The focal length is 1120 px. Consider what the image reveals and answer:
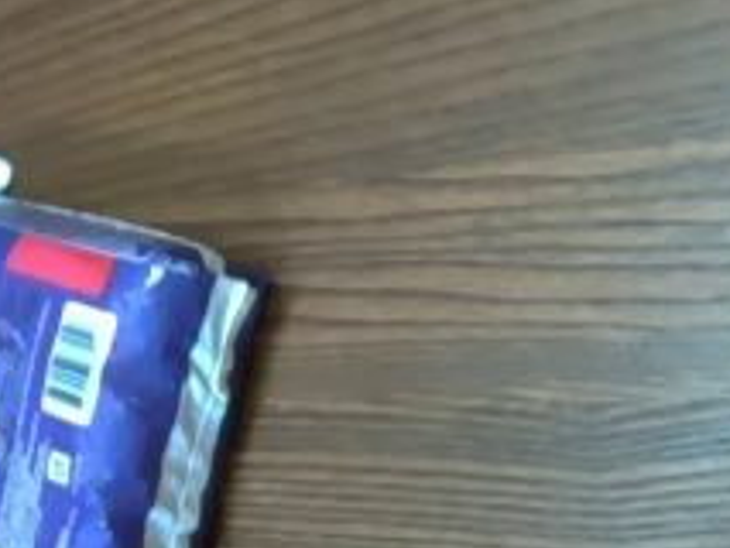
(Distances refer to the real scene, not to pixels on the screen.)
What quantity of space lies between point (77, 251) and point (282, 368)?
0.242 ft

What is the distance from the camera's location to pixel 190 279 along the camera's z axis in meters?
0.326

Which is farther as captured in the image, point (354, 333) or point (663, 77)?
point (354, 333)

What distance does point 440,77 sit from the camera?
1.140 feet

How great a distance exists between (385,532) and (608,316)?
0.314 feet

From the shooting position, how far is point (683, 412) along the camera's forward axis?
0.302 m

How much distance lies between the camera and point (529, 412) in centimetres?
32.3

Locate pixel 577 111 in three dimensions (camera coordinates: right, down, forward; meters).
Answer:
(0.064, -0.048, 0.325)

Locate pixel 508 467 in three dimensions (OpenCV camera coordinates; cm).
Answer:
(4.3, 5.7, 32.5)

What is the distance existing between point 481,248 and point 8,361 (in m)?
0.143

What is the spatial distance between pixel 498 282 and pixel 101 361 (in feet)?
0.382

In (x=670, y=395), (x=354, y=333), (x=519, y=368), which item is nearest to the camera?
(x=670, y=395)

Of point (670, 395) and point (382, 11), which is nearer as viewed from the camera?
point (670, 395)

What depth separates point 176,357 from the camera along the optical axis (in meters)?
0.329

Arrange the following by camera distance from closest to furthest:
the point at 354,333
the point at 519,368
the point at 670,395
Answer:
the point at 670,395 < the point at 519,368 < the point at 354,333

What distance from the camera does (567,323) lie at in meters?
0.320

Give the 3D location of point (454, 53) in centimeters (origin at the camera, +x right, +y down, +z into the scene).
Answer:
(2.9, -6.9, 34.6)

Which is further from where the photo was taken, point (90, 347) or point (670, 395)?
point (90, 347)

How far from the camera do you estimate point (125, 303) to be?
1.067ft

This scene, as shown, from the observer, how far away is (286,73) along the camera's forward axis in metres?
0.375

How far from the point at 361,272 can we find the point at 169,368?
67 millimetres

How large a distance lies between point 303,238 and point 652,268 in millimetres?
116

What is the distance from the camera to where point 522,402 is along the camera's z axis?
324 mm
